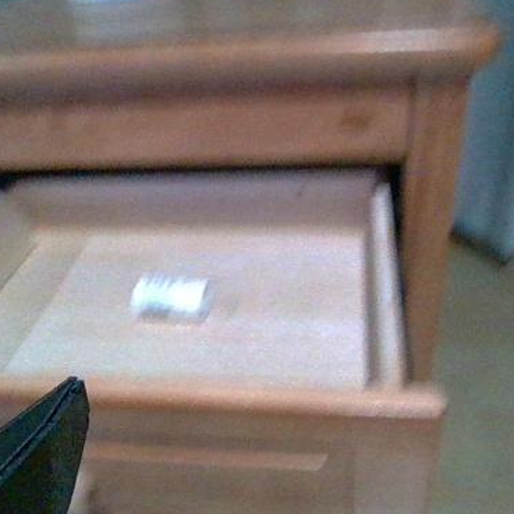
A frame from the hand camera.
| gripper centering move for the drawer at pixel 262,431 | Left 1 cm, down 13 cm |
